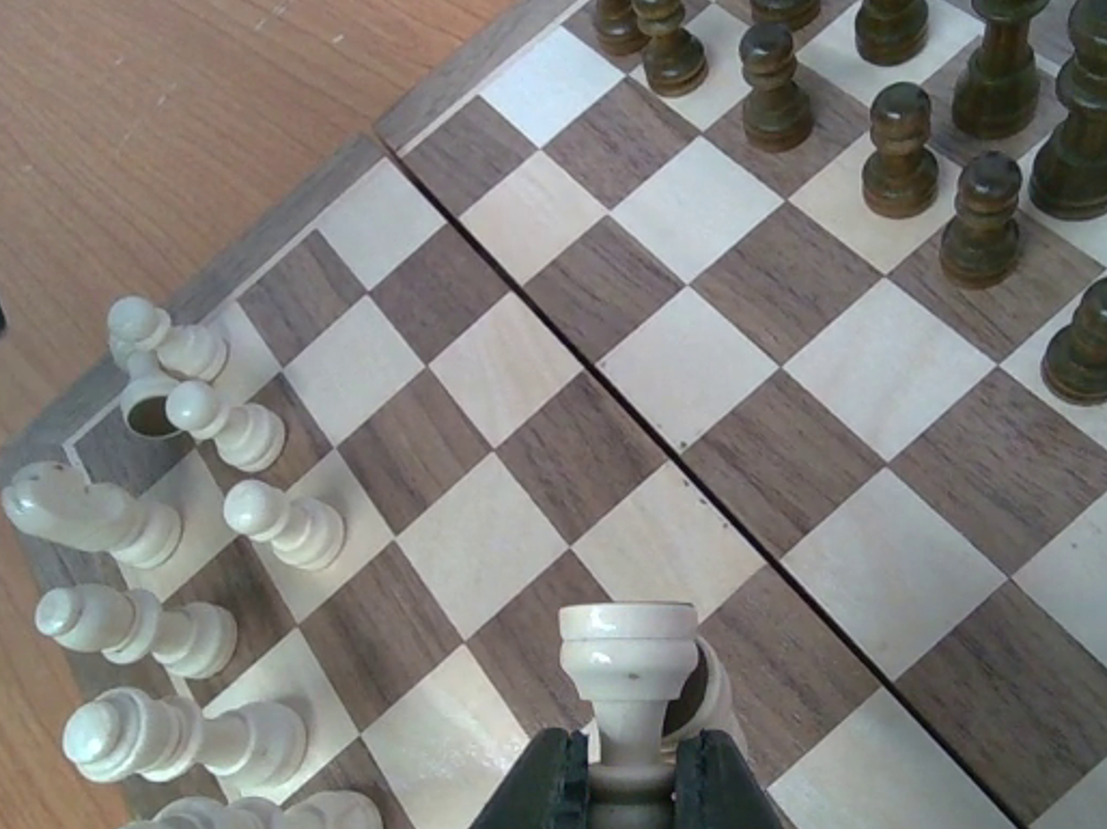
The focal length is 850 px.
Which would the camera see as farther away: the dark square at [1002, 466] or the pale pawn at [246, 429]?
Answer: pale pawn
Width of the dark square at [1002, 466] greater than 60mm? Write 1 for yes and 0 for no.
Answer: 0
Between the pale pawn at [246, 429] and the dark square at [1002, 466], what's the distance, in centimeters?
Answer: 16.7
